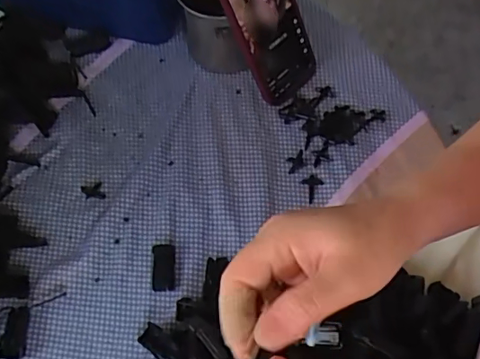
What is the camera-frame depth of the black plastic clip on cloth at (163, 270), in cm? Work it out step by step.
Edges: (164, 243), (163, 292)
True span parallel to the image plane ~ 4.6 cm
Apparent span = sqrt((164 - 163)**2 + (292 - 243)**2) = 49 px
Focal length ~ 530 px
Distance from the camera = focal length * true span / apparent span = 530 * 4.6 / 49 = 49.8 cm
